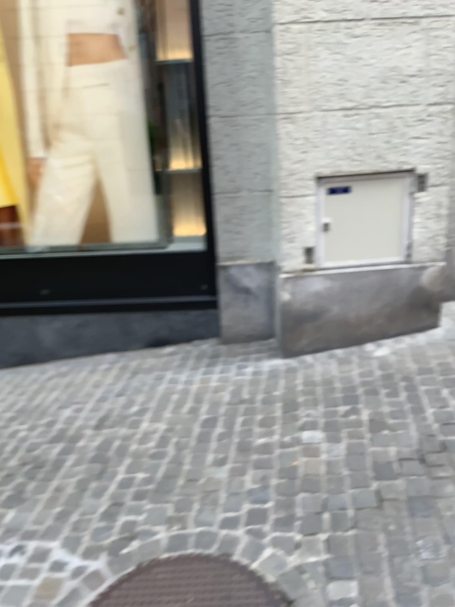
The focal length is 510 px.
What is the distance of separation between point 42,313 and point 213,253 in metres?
1.32

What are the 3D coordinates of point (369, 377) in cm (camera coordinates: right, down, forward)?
(78, 43, 277)

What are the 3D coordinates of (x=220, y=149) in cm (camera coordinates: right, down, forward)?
(-4, -89, 307)

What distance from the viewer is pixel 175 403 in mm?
2883

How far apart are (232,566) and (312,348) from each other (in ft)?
5.33

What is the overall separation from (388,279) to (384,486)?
4.60 feet

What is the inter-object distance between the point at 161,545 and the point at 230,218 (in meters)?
1.96

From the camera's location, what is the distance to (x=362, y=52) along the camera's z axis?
2.68 metres

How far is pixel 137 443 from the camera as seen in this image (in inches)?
101

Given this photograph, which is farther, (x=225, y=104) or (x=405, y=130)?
(x=225, y=104)

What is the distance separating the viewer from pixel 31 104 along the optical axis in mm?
3303

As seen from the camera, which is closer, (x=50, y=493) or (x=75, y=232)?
(x=50, y=493)

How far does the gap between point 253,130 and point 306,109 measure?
1.30 feet

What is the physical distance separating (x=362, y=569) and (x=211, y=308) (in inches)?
84.0

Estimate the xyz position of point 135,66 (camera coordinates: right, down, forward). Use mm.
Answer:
(-580, -1461, 3236)

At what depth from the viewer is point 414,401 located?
2.48 metres

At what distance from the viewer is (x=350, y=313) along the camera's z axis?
3111 mm

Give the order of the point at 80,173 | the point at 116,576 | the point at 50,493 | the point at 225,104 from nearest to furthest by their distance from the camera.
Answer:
the point at 116,576
the point at 50,493
the point at 225,104
the point at 80,173

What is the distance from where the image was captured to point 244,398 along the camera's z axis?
2803 mm

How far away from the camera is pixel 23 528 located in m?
2.12

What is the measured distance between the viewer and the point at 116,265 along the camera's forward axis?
3.56 meters

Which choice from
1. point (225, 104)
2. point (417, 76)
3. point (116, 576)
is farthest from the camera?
point (225, 104)

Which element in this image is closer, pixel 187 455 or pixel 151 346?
pixel 187 455
